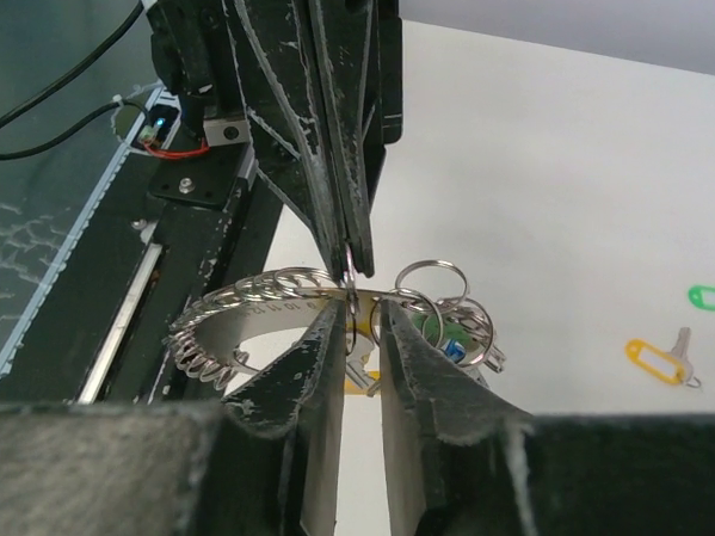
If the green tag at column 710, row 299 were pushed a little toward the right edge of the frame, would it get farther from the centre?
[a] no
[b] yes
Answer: [b]
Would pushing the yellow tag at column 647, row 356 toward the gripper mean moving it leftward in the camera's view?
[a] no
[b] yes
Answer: [b]
